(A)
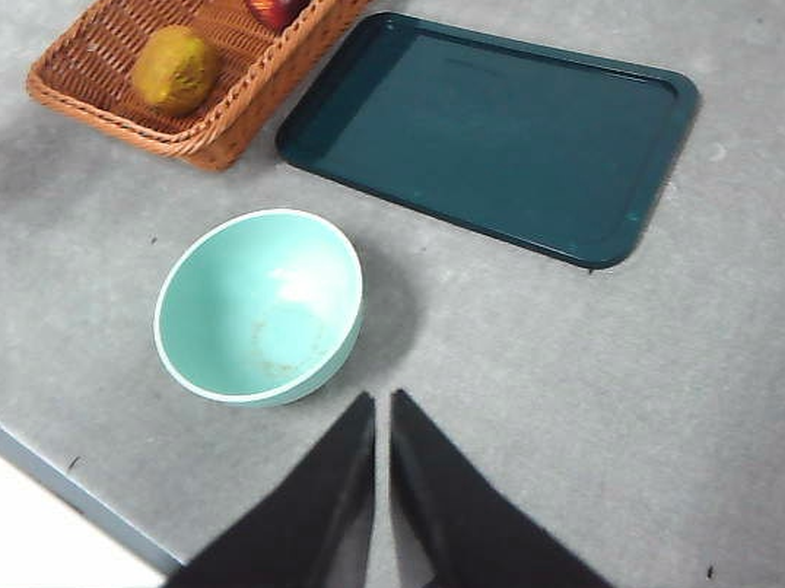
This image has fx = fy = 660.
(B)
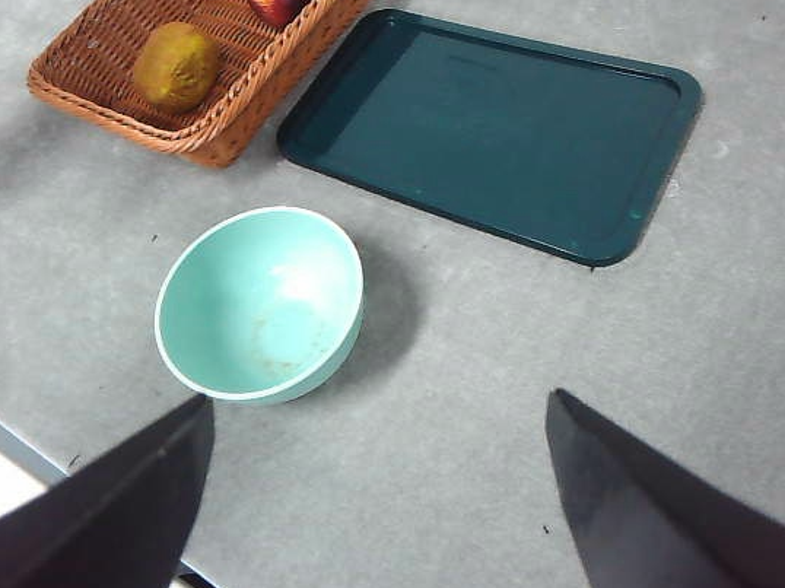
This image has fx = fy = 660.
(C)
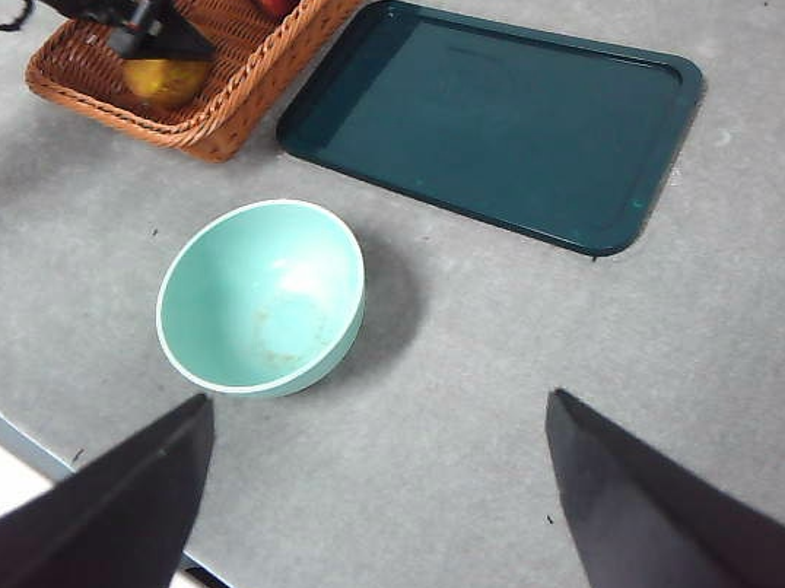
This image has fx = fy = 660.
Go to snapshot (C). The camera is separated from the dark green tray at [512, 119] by 45.0 cm.
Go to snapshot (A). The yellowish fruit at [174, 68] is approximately 5.6 cm in width.
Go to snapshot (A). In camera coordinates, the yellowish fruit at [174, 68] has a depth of 48.1 cm.
